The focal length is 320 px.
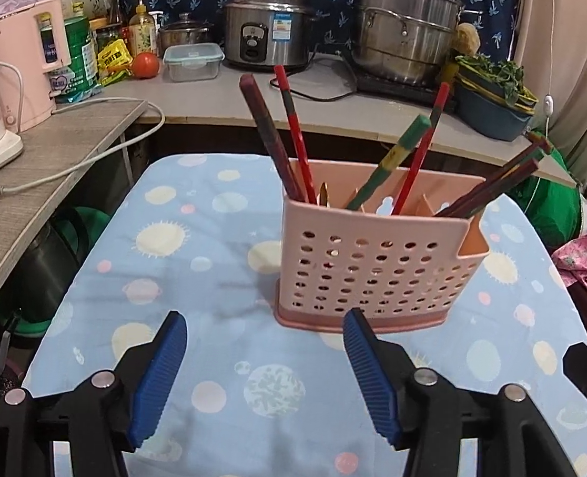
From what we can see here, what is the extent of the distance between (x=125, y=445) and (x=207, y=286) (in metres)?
0.28

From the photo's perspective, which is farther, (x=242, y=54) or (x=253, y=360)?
(x=242, y=54)

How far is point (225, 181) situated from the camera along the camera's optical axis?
46.8 centimetres

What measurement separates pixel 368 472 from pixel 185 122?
1.955ft

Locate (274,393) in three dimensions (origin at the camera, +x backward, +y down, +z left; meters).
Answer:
(-0.253, 0.132, 0.014)

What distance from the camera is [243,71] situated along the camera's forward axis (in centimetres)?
77.8

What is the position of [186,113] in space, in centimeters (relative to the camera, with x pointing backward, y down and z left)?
(-55.3, -23.5, 19.7)

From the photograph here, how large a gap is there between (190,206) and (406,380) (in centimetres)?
39.2

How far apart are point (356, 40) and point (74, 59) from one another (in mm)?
686

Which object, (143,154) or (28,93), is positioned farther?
(143,154)

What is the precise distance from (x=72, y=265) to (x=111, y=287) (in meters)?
0.31

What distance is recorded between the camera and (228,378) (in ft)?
0.84

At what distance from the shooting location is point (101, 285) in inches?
12.15

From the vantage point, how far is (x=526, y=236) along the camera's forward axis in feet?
1.46

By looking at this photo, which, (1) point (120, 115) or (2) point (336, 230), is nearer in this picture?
(2) point (336, 230)

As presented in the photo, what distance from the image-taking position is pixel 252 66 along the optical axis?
2.472ft

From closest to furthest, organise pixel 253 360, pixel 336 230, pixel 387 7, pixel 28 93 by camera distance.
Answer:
1. pixel 336 230
2. pixel 253 360
3. pixel 28 93
4. pixel 387 7

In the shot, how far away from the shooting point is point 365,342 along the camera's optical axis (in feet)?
0.31

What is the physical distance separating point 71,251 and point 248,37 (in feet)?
2.12

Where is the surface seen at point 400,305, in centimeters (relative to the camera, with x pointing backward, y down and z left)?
(-27.9, 6.0, -9.7)

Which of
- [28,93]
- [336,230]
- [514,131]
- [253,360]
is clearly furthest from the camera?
[514,131]

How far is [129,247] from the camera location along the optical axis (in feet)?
1.16

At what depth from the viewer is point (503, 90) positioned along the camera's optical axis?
0.56m
